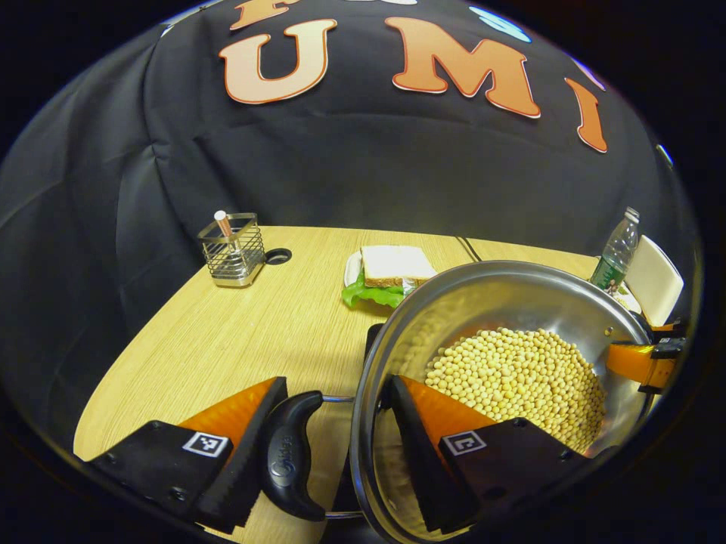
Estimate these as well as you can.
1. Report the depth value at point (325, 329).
13.6 inches.
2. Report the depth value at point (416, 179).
19.1 inches.
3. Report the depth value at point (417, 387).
4.6 inches.
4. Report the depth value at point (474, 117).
14.5 inches.
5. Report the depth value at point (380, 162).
18.4 inches.
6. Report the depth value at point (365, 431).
3.4 inches.
